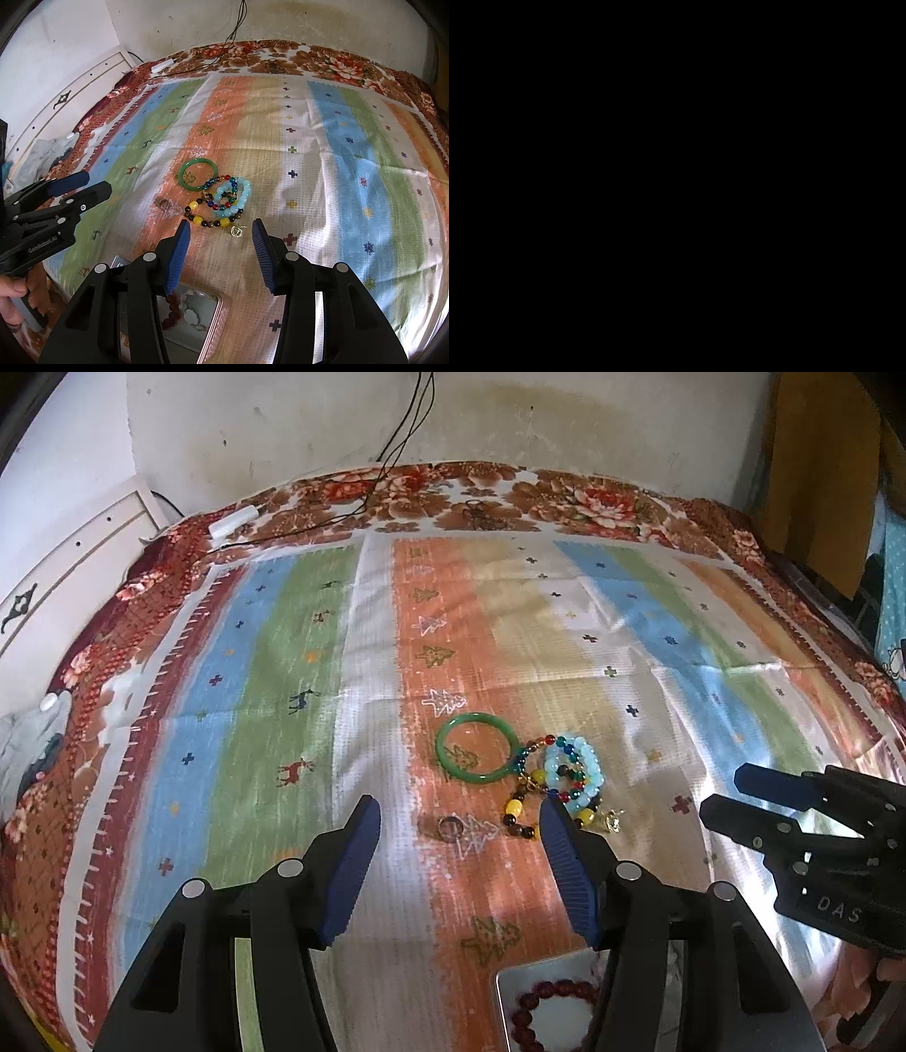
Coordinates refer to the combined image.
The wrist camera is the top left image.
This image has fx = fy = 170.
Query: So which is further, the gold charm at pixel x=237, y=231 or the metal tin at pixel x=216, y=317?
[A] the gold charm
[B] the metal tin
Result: A
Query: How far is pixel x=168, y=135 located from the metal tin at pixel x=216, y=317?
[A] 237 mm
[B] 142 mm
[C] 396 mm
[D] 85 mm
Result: C
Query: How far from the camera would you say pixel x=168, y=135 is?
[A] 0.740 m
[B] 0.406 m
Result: B
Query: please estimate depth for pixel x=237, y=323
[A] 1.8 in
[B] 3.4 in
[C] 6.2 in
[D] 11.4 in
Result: C
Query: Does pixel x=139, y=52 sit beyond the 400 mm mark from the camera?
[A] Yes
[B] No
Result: A
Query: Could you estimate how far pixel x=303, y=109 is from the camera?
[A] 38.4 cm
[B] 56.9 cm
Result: A
